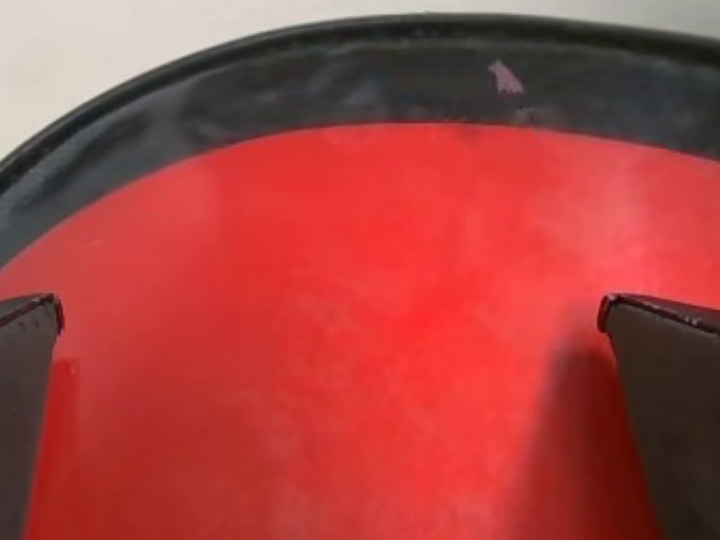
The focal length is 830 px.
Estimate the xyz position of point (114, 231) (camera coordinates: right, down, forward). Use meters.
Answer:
(-0.038, -0.006, 0.124)

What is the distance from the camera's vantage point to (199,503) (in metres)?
0.10

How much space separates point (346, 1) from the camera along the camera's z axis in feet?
0.64

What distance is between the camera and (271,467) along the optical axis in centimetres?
10.2

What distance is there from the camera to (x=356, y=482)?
0.10 m

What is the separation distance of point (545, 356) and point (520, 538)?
2.6cm

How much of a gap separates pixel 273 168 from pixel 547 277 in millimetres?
46

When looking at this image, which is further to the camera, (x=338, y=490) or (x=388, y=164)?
(x=388, y=164)

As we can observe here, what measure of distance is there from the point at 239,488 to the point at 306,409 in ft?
0.04

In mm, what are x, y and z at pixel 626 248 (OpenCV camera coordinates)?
(39, -3, 127)

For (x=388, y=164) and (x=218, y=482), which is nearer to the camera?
(x=218, y=482)

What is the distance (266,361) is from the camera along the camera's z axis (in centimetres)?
11.1

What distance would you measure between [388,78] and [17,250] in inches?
2.70

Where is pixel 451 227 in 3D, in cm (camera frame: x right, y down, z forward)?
(1.4, -0.7, 12.9)

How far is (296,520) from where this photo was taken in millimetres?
98

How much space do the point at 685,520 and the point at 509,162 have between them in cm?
6.5

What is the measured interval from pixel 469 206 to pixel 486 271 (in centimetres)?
1.3

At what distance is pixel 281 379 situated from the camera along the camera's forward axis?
0.359 feet

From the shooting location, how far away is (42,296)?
0.329 ft

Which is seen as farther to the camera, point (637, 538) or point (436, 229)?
point (436, 229)

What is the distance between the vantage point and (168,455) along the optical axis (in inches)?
4.00
